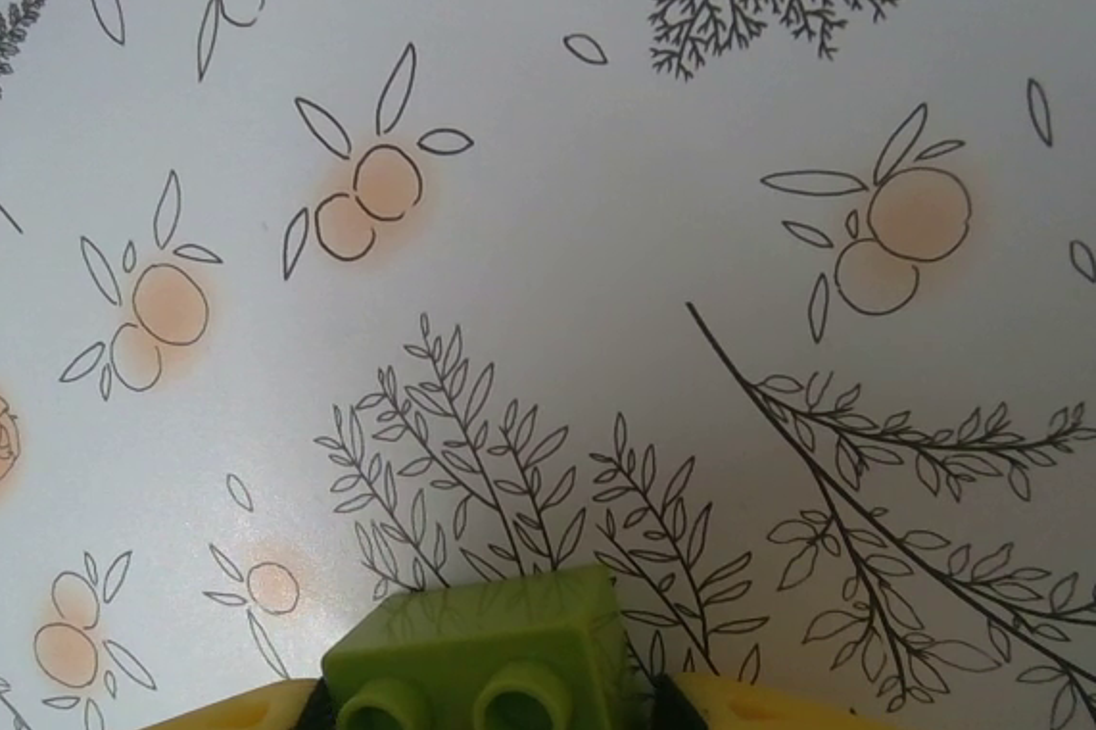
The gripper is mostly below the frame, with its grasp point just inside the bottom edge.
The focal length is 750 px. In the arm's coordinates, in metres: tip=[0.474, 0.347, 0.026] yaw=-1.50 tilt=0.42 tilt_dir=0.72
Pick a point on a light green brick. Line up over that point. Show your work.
Light green brick: pixel (482, 705)
Going straight down, the gripper lands at: (496, 711)
Gap right in the image ≈ 0.003 m
Gap up in the image ≈ 0.009 m
Image right, in the arm's axes = (cos(yaw), sin(yaw)) = (cos(-1.50), sin(-1.50)) = (0.071, -0.997)
Image up, in the arm's axes = (-sin(yaw), cos(yaw)) = (0.997, 0.071)
Move = gap right × image right + gap up × image up = 0.003 × (0.071, -0.997) + 0.009 × (0.997, 0.071) = (0.009, -0.002) m
Target = tip + move = (0.474, 0.347) + (0.009, -0.002) = (0.483, 0.345) m
Distance to move = √(0.009² + (-0.002)²) = 0.009 m
Lined up to begin with (within 0.02 m)? 0.009 < 0.02, so yes
